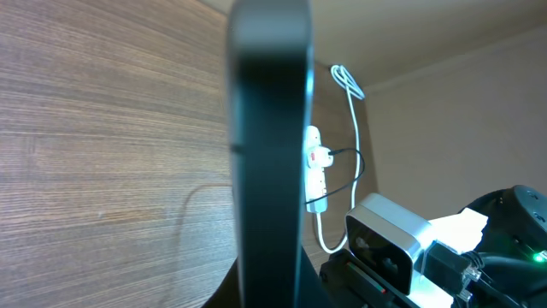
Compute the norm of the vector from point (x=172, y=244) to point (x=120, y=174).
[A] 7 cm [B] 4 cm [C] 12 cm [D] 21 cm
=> [C] 12 cm
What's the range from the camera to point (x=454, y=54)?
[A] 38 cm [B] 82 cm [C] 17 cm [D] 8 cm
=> [B] 82 cm
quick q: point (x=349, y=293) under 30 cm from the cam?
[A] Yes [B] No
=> [A] Yes
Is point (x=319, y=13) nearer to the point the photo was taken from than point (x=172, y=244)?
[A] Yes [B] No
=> [B] No
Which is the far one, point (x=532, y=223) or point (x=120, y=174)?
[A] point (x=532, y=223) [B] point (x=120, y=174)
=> [B] point (x=120, y=174)
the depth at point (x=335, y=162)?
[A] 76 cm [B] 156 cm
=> [A] 76 cm
